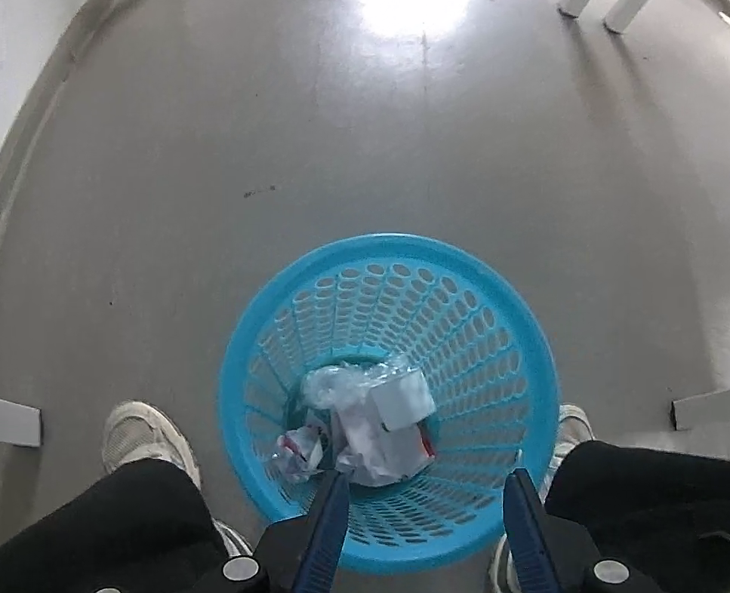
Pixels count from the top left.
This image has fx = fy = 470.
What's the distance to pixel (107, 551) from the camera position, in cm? 24 centimetres
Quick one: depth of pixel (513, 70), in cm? 87 centimetres
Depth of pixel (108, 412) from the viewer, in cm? 52 centimetres
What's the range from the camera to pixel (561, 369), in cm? 64 centimetres
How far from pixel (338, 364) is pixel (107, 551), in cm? 39 centimetres
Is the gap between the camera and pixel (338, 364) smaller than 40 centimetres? no
